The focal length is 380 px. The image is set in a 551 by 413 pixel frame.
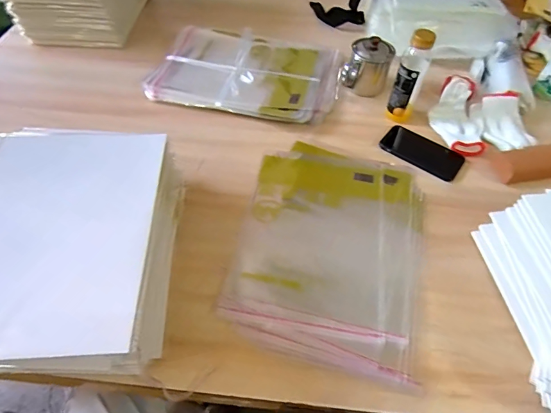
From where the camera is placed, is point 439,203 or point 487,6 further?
point 487,6

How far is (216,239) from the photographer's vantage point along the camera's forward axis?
57.8 centimetres

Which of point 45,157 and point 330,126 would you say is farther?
point 330,126

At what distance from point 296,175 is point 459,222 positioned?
282 millimetres

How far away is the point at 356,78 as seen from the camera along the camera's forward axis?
2.642 ft

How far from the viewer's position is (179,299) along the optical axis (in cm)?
52.3

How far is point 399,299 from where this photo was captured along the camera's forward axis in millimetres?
540

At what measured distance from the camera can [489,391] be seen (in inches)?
18.86

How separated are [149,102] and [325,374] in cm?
59.0

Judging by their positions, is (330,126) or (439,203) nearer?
(439,203)

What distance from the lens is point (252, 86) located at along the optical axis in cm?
78.7

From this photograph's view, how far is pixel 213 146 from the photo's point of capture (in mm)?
718

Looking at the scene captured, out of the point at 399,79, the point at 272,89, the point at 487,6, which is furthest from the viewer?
the point at 487,6

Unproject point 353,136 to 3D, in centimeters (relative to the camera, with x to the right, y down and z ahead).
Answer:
(15.1, -13.4, 73.3)

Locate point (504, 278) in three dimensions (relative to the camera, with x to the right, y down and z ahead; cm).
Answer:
(33.2, 10.5, 54.8)

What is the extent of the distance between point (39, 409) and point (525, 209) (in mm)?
1351

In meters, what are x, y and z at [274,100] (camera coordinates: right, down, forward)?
(-0.002, -0.210, 0.758)

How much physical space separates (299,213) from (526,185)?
1.346 feet

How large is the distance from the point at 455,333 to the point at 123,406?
19.35 inches

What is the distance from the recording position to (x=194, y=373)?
18.64 inches

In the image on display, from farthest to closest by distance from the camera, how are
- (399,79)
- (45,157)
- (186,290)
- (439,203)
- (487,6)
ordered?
(487,6) > (399,79) > (439,203) > (186,290) > (45,157)

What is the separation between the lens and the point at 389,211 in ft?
2.056

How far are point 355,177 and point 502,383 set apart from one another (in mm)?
368
